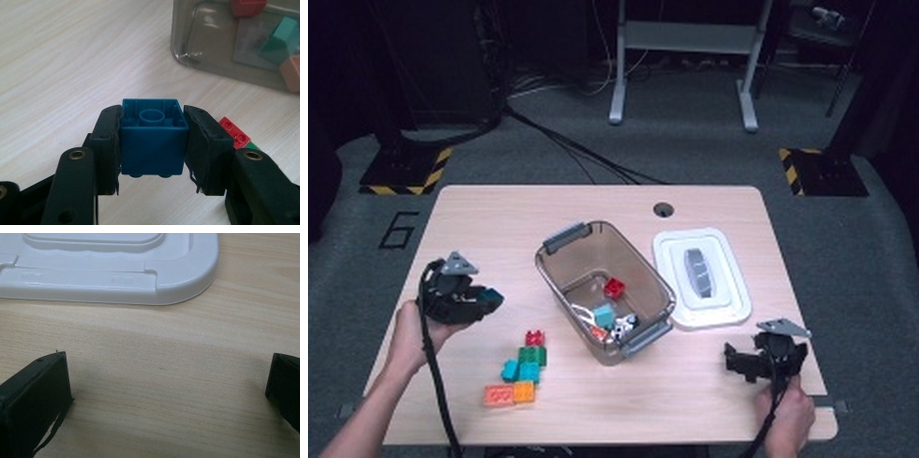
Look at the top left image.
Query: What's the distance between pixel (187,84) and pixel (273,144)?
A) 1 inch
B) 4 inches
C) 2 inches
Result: B
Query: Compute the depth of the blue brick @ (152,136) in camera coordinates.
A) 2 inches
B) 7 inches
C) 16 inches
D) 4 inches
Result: D
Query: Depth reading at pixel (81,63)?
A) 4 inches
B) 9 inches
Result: B
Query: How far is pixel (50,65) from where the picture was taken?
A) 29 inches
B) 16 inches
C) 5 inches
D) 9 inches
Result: D
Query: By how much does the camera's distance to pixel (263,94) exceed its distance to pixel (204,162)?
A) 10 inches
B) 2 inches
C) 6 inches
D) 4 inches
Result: C
